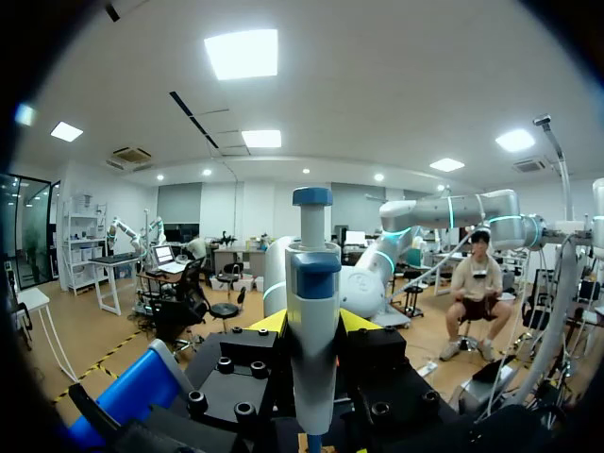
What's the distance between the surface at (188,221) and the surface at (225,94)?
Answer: About 407.9 cm, straight-line.
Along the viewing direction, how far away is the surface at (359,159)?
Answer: It's about 383.3 cm away.
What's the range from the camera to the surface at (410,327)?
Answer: Its depth is about 210.2 cm.
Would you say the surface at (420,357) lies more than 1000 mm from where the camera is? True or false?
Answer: True
